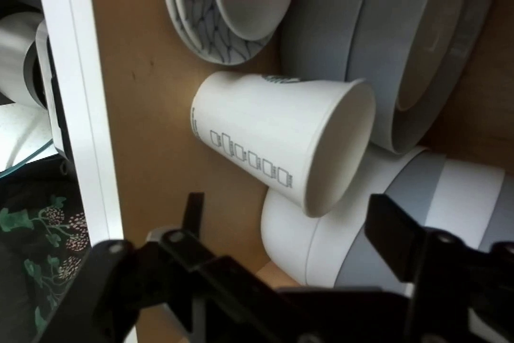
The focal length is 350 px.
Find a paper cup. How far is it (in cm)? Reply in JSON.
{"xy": [287, 125], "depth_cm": 17.4}
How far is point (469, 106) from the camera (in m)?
0.339
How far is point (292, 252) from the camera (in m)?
0.333
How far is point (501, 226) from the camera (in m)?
0.225
